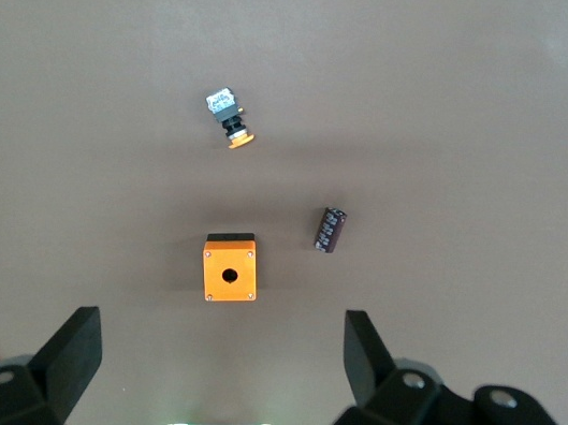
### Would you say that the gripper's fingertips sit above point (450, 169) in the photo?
Nope

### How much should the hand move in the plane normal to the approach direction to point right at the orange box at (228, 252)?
2.1cm left, 10.2cm down

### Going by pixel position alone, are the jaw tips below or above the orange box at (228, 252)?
Below

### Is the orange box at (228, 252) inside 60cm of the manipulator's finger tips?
Yep

